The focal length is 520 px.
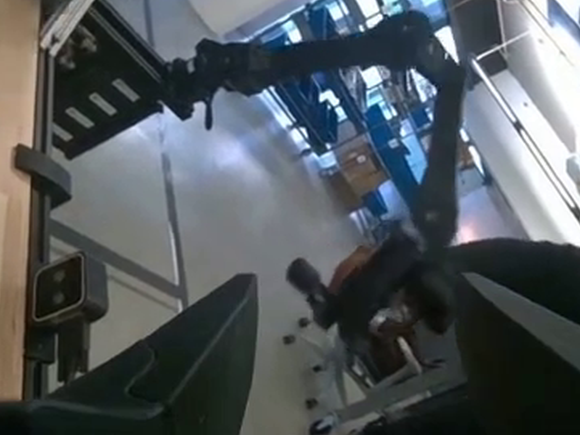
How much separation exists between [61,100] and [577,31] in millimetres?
3848

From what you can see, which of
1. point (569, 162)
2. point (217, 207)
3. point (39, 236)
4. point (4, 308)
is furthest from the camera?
point (569, 162)

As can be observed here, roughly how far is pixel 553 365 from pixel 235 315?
0.154 ft

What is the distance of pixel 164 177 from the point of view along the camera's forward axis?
268.3 centimetres

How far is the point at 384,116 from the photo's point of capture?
15.636 ft

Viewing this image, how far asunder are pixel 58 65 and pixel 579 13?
12.200 ft

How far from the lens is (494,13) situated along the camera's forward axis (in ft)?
15.28

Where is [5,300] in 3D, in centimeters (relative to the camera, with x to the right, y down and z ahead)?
(-20.0, 5.9, 37.7)

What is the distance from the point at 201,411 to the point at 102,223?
81.54 inches

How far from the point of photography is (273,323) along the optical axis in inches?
118.43

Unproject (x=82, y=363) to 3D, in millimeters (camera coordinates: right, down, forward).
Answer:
(-144, 102, 372)

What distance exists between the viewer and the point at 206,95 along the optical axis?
0.81m

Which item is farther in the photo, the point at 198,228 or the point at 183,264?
the point at 198,228

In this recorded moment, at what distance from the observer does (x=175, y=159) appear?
2900mm

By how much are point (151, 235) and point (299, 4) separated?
3062 mm

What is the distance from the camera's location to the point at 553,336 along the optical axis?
74 mm

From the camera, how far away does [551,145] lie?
4.45 meters

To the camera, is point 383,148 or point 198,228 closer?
point 198,228

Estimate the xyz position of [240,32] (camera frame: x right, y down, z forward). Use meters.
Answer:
(-0.445, -1.675, 4.701)

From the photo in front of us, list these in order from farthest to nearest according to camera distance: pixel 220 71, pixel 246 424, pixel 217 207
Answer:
pixel 217 207 > pixel 246 424 > pixel 220 71

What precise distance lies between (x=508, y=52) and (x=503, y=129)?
0.73 m

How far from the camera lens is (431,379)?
2647 millimetres

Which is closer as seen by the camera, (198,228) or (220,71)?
(220,71)
